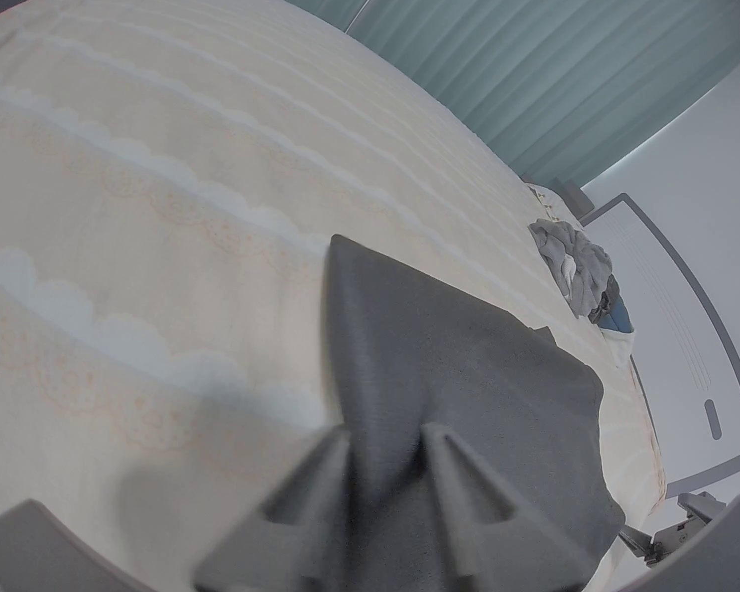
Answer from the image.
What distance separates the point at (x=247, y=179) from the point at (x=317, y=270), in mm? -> 63 mm.
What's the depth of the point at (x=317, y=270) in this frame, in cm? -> 12 cm.
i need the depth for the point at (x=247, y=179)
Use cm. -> 12 cm.
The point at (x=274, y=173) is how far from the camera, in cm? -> 14 cm.
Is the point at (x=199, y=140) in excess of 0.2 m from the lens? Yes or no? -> No.
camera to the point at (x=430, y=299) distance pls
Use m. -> 0.14 m.
